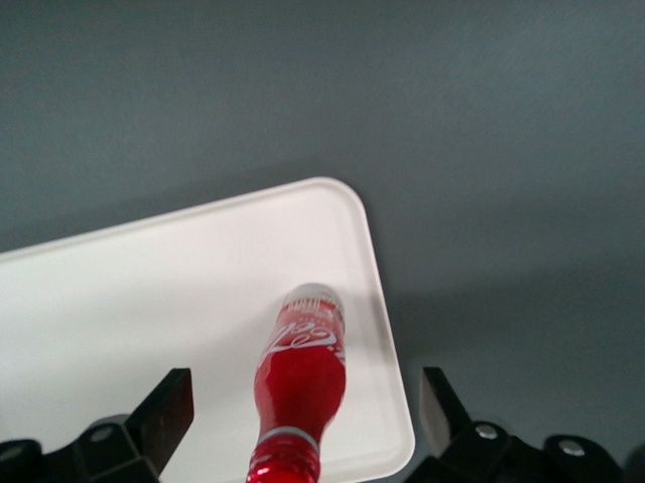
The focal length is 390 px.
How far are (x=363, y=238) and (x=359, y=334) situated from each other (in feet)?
0.267

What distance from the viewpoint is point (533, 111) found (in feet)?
0.970

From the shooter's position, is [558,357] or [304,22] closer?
[304,22]

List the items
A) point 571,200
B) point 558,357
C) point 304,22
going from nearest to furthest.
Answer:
point 304,22 → point 571,200 → point 558,357

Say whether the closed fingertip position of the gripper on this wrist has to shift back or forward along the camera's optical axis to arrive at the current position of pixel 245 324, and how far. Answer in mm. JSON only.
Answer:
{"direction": "forward", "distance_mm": 170}

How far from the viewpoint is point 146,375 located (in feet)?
1.093

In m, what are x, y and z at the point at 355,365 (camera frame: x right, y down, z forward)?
(0.024, 0.106, 0.330)

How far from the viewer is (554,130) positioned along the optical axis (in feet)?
0.978

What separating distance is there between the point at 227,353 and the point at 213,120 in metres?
0.192

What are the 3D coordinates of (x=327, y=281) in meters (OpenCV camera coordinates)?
(0.000, 0.032, 0.318)

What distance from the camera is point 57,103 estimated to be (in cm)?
29.6

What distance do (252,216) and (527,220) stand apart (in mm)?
220

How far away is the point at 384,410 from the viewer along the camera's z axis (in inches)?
13.24

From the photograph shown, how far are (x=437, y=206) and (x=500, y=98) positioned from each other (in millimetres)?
94

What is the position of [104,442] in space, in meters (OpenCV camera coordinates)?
(-0.055, 0.049, 0.094)

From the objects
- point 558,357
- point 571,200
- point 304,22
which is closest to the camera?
point 304,22

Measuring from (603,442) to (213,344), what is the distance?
356 millimetres

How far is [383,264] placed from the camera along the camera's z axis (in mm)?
317

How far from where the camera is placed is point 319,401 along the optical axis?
16.8 centimetres

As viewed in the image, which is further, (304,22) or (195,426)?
(195,426)

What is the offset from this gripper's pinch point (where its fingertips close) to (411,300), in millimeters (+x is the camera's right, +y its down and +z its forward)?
(80, -5, 168)

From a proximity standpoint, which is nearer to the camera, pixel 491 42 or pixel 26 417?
pixel 491 42

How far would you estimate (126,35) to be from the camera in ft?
0.941

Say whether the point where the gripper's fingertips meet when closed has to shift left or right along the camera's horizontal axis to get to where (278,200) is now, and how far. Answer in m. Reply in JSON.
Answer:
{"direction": "left", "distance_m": 0.028}

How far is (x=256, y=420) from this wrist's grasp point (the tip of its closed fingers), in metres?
0.219

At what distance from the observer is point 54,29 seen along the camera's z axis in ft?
0.940

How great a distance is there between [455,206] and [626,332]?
0.186 m
